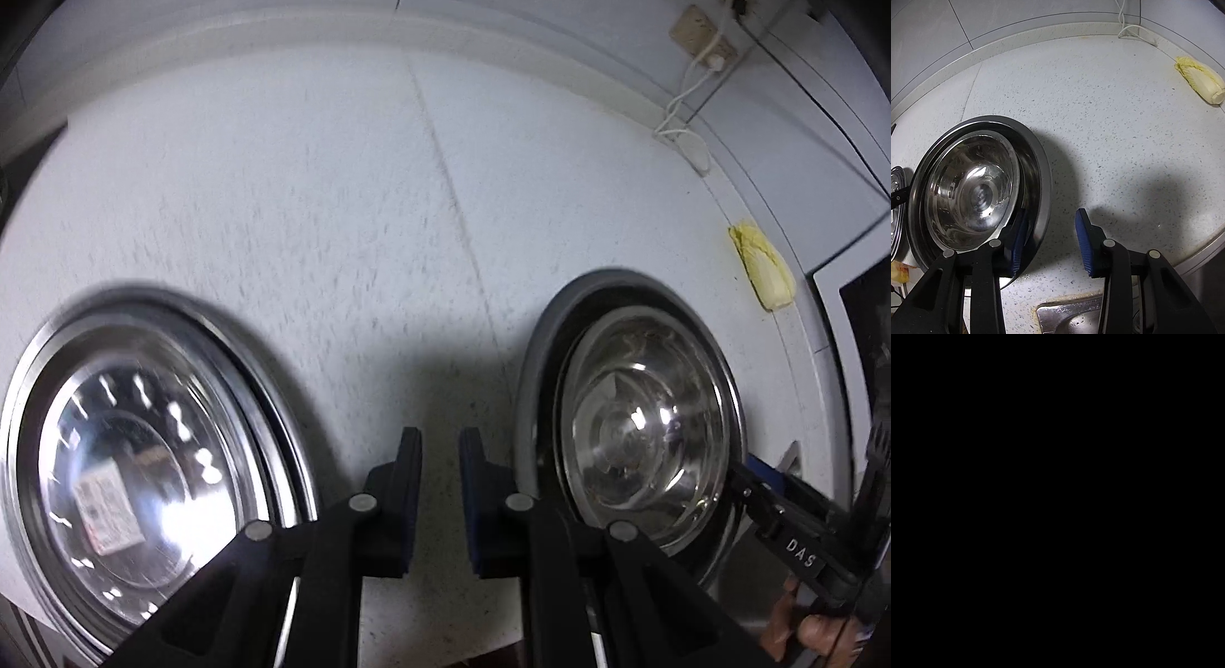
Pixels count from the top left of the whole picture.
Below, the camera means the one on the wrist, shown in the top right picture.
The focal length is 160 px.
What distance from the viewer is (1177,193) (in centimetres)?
13.5

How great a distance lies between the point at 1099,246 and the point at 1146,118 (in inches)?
7.21

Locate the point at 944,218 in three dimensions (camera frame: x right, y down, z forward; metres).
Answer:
(-0.119, 0.054, 0.128)

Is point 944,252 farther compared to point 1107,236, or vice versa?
point 1107,236

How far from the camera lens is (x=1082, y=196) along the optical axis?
0.15 m

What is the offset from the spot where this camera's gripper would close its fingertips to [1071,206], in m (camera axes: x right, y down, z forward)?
(0.019, -0.004, 0.021)

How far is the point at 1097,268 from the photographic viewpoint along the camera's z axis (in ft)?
0.21

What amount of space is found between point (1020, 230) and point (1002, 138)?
0.09 metres

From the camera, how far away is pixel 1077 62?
0.27 m

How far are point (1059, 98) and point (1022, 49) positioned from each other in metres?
0.29

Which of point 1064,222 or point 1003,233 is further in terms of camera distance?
point 1064,222

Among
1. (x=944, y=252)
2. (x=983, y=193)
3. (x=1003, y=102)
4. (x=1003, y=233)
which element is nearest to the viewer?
(x=944, y=252)

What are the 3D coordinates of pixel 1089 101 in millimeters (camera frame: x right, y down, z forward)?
(45, -93, 210)

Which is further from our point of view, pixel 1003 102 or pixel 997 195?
pixel 1003 102

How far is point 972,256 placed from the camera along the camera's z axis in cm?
6.4

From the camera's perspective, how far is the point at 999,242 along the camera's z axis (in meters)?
0.07

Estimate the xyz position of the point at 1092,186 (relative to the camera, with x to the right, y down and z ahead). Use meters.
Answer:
(0.035, 0.019, 0.155)

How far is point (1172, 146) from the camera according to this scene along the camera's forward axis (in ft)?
0.53

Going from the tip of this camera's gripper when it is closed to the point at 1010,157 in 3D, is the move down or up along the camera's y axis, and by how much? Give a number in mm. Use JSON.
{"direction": "up", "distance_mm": 49}

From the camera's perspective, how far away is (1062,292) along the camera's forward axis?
0.362 feet

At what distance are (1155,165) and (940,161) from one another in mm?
243

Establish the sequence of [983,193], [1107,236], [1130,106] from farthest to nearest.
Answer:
[1130,106]
[983,193]
[1107,236]

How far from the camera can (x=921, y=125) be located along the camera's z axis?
11.00 inches

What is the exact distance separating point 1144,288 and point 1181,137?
19.6 cm

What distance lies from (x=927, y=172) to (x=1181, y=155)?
31.1 cm

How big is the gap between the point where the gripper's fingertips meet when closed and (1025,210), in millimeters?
29

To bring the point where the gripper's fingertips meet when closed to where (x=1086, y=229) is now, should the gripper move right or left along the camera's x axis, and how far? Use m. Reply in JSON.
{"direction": "right", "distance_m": 0.023}
